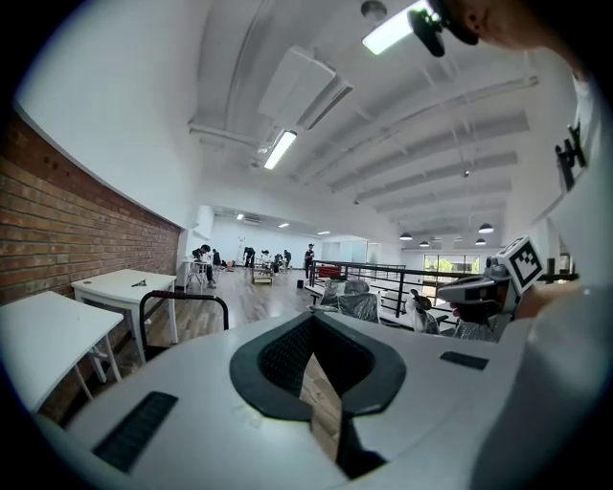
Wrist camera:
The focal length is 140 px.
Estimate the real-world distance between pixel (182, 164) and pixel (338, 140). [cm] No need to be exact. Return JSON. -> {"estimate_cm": 283}
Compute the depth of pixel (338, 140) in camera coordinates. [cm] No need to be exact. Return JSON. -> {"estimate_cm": 251}
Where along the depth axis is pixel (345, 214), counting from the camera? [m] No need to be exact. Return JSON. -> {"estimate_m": 5.14}
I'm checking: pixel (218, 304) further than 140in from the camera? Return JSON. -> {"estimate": false}
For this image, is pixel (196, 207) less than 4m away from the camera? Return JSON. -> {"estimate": true}
